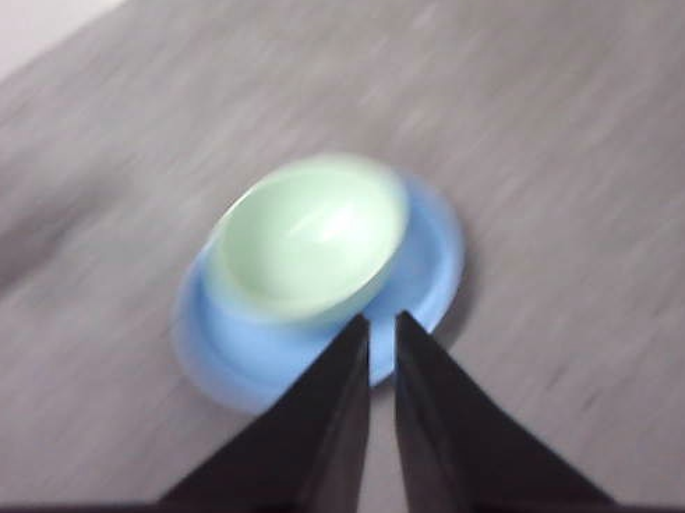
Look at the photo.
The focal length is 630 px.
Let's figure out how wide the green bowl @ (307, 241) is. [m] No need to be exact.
0.14 m
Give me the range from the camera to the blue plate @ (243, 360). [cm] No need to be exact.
44 cm
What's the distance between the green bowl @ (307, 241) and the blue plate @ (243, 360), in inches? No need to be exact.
4 in
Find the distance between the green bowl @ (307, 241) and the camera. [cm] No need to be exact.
49 cm
